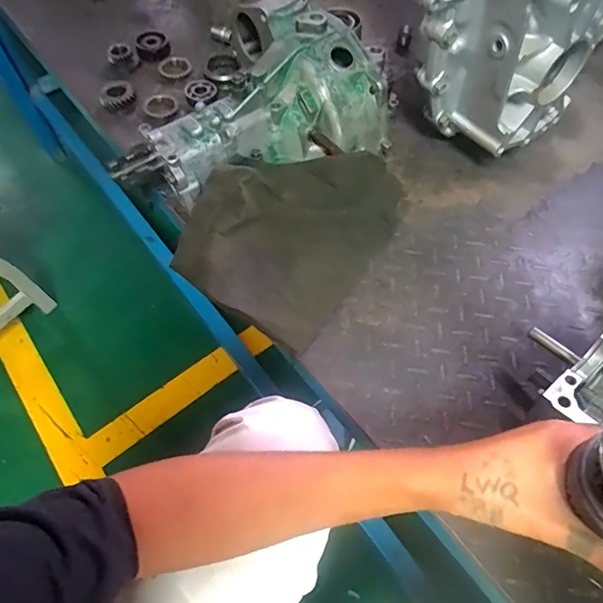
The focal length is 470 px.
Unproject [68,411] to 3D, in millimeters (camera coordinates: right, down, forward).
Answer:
(-578, 274, 1155)

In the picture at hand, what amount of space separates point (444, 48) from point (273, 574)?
1.965ft

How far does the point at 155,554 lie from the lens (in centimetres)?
34.7

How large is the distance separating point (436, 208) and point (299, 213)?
0.644 ft

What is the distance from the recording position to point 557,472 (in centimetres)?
30.5

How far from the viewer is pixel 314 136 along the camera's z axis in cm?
64.1

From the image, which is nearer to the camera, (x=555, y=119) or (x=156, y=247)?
(x=555, y=119)

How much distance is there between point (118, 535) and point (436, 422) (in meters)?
0.323

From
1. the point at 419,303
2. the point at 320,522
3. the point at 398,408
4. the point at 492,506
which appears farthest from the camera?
the point at 419,303

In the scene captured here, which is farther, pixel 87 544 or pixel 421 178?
pixel 421 178

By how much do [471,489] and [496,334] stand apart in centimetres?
28.5

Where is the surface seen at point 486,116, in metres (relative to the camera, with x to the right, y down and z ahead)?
(0.244, -0.244, 0.614)

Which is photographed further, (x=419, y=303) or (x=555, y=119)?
(x=555, y=119)

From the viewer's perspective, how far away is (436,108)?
64.5 centimetres

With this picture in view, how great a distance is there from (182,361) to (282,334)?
879 millimetres

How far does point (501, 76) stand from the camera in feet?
1.804

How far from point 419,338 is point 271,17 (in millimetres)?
464

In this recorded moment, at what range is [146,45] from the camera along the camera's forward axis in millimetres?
857

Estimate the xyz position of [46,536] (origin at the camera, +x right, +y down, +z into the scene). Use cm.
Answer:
(-16.7, 15.4, 30.4)

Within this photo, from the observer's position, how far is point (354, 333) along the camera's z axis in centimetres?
54.9

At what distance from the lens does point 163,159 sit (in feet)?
2.001

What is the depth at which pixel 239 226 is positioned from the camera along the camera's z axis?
0.593 metres

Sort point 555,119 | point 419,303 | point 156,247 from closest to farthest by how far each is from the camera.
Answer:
point 419,303
point 555,119
point 156,247
